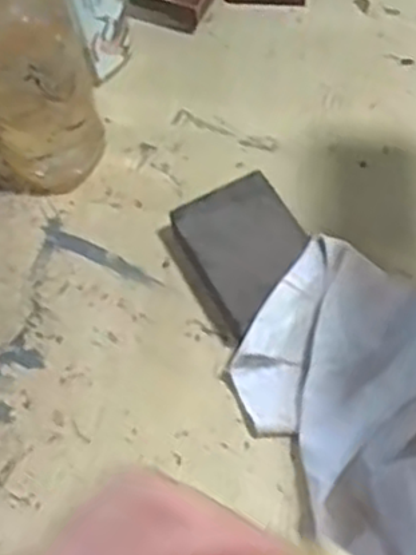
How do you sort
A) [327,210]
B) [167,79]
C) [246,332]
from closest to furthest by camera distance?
[246,332]
[327,210]
[167,79]

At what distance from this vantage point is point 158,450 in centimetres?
52.2

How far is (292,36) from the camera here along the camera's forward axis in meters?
0.683

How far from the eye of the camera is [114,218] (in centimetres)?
60.3

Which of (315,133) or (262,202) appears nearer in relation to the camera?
(262,202)

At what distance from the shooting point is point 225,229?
0.564 m

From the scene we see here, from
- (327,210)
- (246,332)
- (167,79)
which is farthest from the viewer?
(167,79)

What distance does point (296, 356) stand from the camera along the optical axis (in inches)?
20.96

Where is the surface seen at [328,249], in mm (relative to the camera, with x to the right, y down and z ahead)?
(74, -17, 538)

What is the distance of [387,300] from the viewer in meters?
0.539

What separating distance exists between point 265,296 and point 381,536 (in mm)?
153

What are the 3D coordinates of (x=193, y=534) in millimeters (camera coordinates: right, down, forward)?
(-4, 75, 260)

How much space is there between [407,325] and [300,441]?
0.096 m

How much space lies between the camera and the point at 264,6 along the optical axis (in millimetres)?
705

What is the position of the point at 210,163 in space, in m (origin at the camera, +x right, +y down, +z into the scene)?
(0.002, -0.080, 0.619)

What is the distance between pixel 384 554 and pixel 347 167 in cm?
26.6

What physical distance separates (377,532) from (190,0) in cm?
41.0

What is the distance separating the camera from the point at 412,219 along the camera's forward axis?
59.4cm

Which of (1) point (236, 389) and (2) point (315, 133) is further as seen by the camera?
(2) point (315, 133)

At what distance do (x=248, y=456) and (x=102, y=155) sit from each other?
24.1 centimetres

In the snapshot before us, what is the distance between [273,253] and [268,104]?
150mm

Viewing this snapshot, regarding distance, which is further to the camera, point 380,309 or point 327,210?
point 327,210

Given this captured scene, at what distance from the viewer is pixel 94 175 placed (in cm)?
62.3
